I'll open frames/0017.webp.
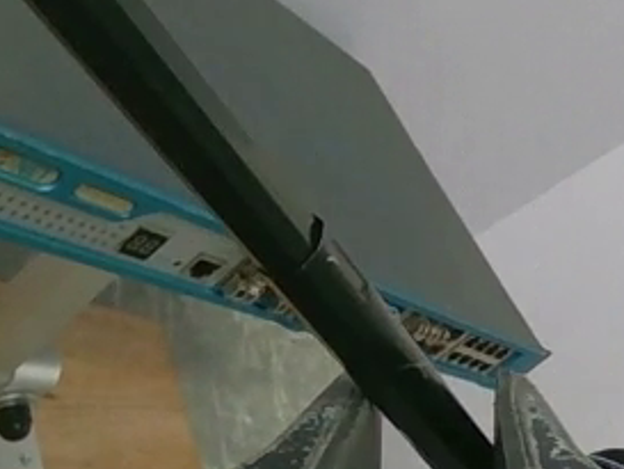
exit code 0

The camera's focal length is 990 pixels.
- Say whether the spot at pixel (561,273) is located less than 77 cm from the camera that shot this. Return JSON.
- {"value": false}
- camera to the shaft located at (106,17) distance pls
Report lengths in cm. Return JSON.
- {"value_cm": 10.1}
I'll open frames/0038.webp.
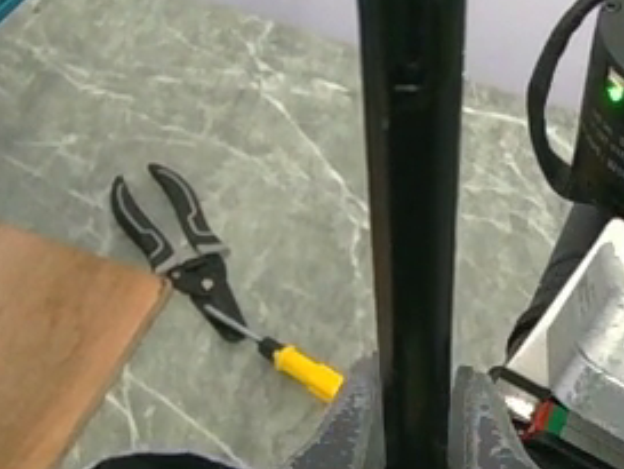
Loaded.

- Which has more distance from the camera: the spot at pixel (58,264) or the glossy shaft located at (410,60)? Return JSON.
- {"value": "spot at pixel (58,264)"}
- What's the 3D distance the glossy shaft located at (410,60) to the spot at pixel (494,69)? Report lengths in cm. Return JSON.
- {"value_cm": 84.3}
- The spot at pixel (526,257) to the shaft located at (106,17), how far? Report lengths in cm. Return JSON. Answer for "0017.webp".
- {"value_cm": 101.1}
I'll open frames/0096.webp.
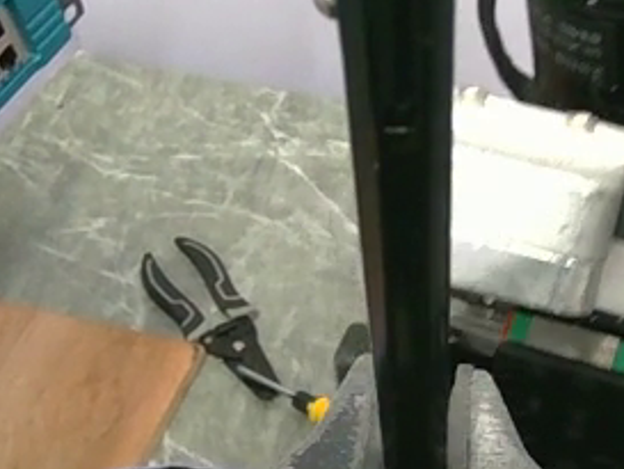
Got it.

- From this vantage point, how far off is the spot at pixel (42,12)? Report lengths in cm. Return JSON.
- {"value_cm": 48.2}
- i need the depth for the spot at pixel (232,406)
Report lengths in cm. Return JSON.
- {"value_cm": 69.1}
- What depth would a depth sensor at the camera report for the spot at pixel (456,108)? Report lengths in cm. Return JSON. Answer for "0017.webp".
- {"value_cm": 89.7}
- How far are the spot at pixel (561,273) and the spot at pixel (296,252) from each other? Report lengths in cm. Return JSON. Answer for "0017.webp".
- {"value_cm": 97.3}
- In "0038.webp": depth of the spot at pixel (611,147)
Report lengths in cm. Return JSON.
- {"value_cm": 23.6}
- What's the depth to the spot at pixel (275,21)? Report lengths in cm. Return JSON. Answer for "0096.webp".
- {"value_cm": 91.4}
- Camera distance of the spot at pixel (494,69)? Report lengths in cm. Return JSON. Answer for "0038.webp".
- {"value_cm": 88.4}
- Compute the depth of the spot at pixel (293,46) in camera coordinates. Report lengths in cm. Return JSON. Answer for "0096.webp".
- {"value_cm": 92.5}
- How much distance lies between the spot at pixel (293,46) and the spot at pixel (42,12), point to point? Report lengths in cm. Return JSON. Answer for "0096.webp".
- {"value_cm": 46.1}
